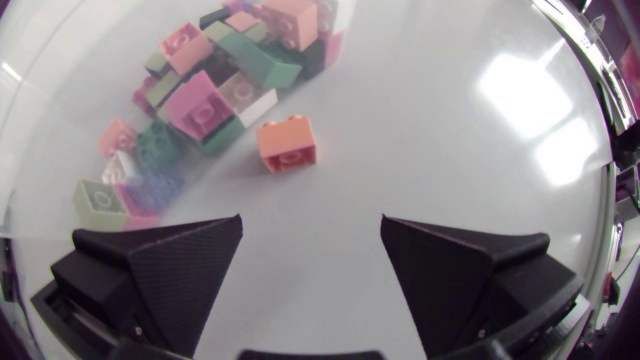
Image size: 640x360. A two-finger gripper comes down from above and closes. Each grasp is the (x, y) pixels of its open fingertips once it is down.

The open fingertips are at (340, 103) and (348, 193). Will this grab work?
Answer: No

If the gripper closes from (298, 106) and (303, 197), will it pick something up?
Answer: Yes

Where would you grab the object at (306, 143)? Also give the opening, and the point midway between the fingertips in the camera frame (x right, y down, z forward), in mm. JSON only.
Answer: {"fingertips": [[282, 119], [297, 181]], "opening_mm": 46, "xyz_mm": [-14, -9, 149]}

